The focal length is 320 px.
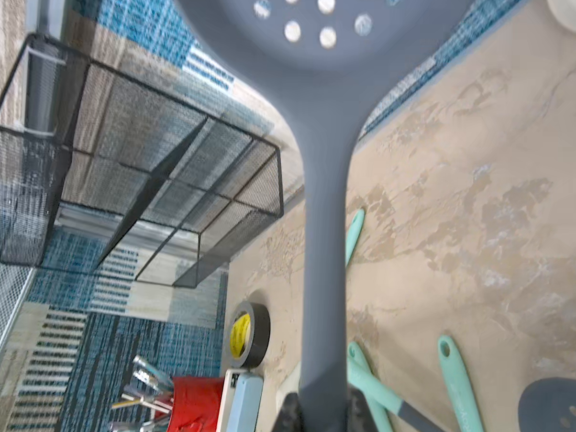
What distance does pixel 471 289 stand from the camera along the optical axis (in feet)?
0.91

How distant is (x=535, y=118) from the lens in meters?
0.28

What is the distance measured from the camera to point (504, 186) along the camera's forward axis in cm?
28.1

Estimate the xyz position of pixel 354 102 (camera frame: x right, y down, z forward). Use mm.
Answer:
(21, -32, 97)

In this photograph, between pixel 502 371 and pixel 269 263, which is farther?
pixel 269 263

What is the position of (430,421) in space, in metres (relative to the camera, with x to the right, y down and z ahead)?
(0.120, 0.161, 0.251)

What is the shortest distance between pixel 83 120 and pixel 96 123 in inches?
0.63

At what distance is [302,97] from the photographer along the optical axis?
0.328ft

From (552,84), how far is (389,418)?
0.33 m

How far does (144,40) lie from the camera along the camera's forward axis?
41.9 centimetres

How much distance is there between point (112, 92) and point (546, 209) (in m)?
0.52

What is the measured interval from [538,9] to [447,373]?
1.121 ft

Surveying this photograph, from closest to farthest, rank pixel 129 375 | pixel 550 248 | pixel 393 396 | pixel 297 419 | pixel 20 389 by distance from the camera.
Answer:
pixel 297 419, pixel 550 248, pixel 393 396, pixel 20 389, pixel 129 375

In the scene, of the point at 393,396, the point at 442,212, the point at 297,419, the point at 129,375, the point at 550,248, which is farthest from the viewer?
the point at 129,375

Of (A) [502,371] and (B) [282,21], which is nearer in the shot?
(B) [282,21]

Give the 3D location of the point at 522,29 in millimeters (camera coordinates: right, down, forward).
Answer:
(240, -177, 312)

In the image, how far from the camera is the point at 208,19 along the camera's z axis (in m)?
0.10

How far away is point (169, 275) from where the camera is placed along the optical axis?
780 mm

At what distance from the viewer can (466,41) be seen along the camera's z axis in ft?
1.27

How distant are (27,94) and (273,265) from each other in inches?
15.79

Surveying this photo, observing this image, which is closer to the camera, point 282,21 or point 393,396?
point 282,21

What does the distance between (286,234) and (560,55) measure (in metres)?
0.44

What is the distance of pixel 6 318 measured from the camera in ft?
1.87
